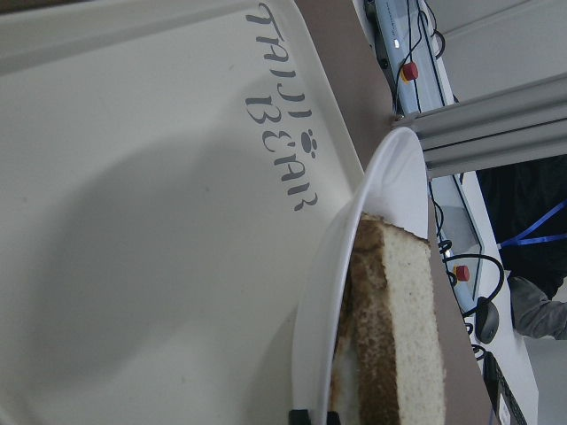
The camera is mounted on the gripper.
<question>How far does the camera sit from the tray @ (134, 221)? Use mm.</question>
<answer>Its depth is about 174 millimeters.</answer>
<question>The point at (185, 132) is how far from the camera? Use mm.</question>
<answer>Around 203 millimeters.</answer>
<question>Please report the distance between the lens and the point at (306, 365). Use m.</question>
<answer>0.165 meters from the camera.</answer>
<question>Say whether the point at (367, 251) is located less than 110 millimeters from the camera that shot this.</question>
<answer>no</answer>
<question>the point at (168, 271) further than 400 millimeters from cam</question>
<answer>no</answer>
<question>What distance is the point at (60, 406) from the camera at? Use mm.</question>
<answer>Approximately 142 millimeters.</answer>
